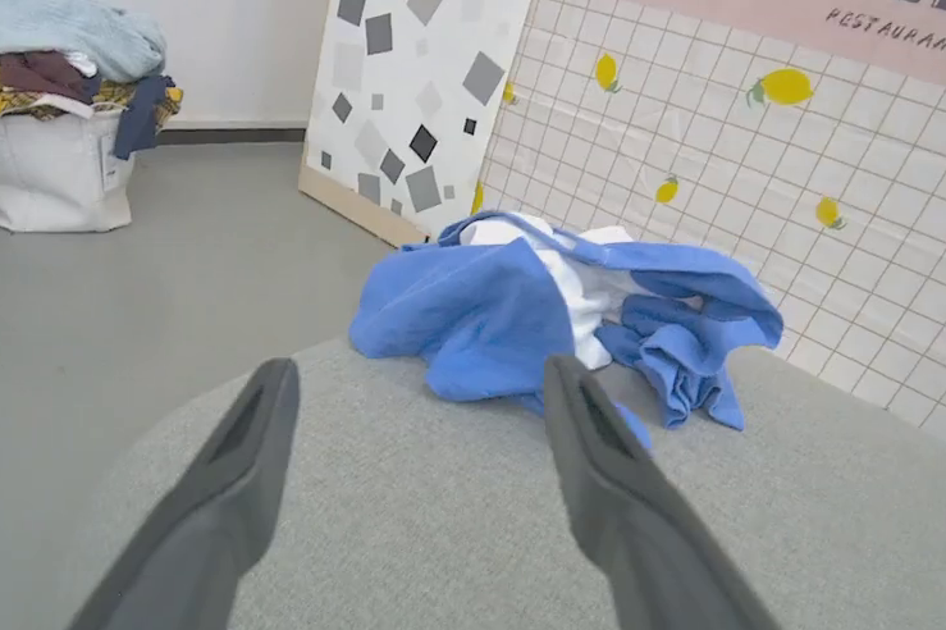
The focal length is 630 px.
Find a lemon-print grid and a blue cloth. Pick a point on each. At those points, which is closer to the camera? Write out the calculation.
Lemon-print grid: pixel (944, 309), depth ≈ 83.0 cm
Blue cloth: pixel (460, 309), depth ≈ 38.6 cm
Compare the depths: 38.6 < 83.0
Closer to the camera: blue cloth
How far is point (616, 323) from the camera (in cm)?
44.9
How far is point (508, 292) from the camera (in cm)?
35.5
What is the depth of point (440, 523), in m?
0.30
